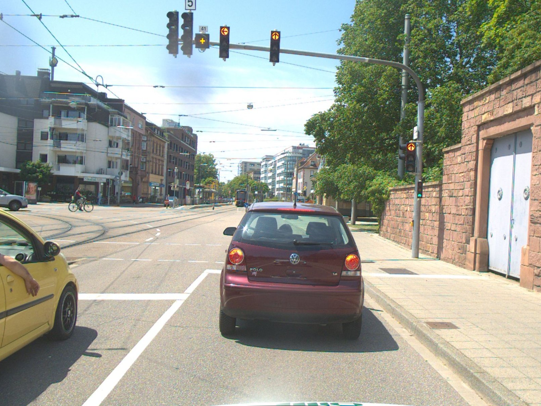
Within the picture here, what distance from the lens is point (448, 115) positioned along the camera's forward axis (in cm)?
2041

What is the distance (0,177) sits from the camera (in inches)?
2673

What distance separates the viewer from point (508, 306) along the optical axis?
7.67 m

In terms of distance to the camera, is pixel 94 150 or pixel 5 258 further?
pixel 94 150

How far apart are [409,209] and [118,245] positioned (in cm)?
975

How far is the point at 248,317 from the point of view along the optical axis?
229 inches

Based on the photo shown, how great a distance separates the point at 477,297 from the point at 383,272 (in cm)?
317

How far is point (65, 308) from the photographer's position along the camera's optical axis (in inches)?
227

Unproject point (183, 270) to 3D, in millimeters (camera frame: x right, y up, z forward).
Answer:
(-1794, -1325, 11385)

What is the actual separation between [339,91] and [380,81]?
4.93 meters

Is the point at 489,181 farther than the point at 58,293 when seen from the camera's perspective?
Yes

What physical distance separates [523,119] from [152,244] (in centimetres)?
1134

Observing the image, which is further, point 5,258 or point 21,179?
point 21,179

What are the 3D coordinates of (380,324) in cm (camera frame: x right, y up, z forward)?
(142, -149, 696)

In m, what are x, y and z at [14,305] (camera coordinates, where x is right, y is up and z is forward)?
(-2.08, -0.79, 4.51)

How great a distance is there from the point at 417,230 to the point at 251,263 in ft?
34.6

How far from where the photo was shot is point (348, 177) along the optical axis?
1652 inches

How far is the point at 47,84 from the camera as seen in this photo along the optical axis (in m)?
73.8

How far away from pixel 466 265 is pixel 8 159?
6844 cm

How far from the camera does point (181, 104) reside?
43.3 meters

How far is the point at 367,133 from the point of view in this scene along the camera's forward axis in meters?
27.2

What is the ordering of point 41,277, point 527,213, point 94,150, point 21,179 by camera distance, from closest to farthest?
1. point 41,277
2. point 527,213
3. point 21,179
4. point 94,150

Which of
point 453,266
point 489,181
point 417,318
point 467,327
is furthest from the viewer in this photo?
point 453,266
